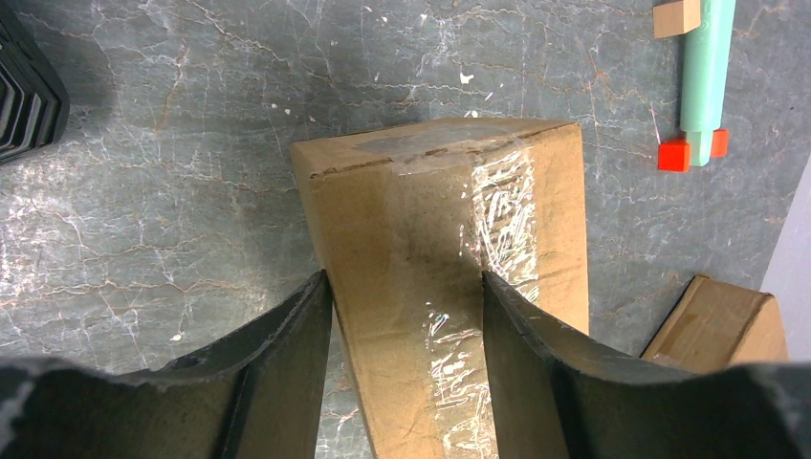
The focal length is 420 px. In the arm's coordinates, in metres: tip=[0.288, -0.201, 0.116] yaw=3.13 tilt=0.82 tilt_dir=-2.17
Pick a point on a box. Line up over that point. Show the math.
Box: pixel (722, 332)
Going straight down, the gripper lands at: (406, 282)
Offset right in the image ≈ 0.408 m
Offset up in the image ≈ -0.150 m
Image right, in the arm's axes = (cos(yaw), sin(yaw)) = (cos(3.13), sin(3.13)) = (-1.000, 0.012)
Image up, in the arm's axes = (-sin(yaw), cos(yaw)) = (-0.012, -1.000)
Move = offset right × image right + offset up × image up = 0.408 × (-1.000, 0.012) + (-0.150) × (-0.012, -1.000) = (-0.406, 0.155) m
New position = tip + move = (0.288, -0.201) + (-0.406, 0.155) = (-0.118, -0.046) m
Distance to move = √((-0.406)² + 0.155²) = 0.435 m
Already lined up (within 0.02 m)? 0.435 ≥ 0.02, so no
